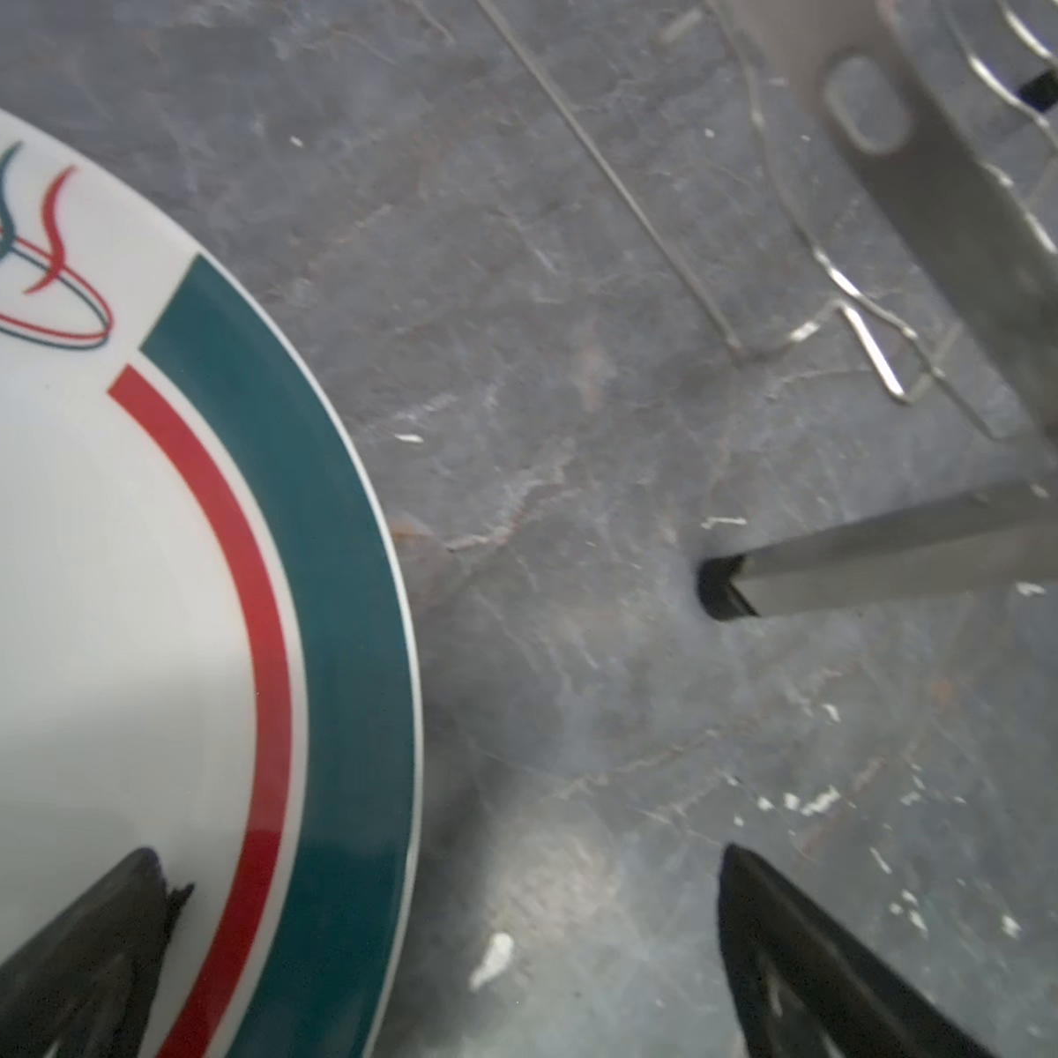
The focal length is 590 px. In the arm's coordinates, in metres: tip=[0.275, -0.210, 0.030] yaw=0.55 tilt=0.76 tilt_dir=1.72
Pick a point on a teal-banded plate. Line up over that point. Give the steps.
Teal-banded plate: at (13, 721)
Where the gripper would land: (425, 866)
Error right in the picture ≈ -0.066 m
Error up in the picture ≈ 0.023 m
Picture right, in the arm's axes = (cos(yaw), sin(yaw)) = (cos(0.55), sin(0.55)) = (0.853, 0.523)
Picture up, in the arm's axes = (-sin(yaw), cos(yaw)) = (-0.523, 0.853)
Move = error right × picture right + error up × picture up = -0.066 × (0.853, 0.523) + 0.023 × (-0.523, 0.853) = (-0.068, -0.015) m
Goal = tip + move = (0.275, -0.210) + (-0.068, -0.015) = (0.207, -0.225) m
Distance to move = √((-0.068)² + (-0.015)²) = 0.070 m
Lined up already (within 0.02 m)? 0.070 ≥ 0.02, so no
